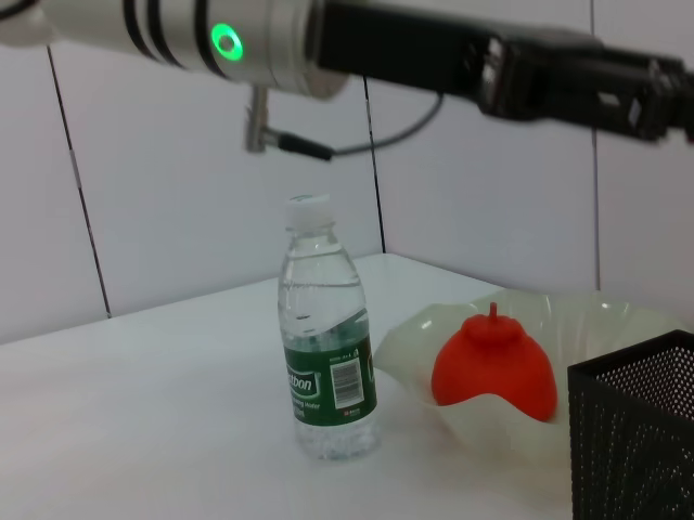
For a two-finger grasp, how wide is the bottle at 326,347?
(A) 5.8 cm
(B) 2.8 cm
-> A
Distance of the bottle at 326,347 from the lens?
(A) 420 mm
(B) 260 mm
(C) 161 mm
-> A
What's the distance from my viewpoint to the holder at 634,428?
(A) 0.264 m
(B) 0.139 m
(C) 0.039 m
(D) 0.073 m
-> A
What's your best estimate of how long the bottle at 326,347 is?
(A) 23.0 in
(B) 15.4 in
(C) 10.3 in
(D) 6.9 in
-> D
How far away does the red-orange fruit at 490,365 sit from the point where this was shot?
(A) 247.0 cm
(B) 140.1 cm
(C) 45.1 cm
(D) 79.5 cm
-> C
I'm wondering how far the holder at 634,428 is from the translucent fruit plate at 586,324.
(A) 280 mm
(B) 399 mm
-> A
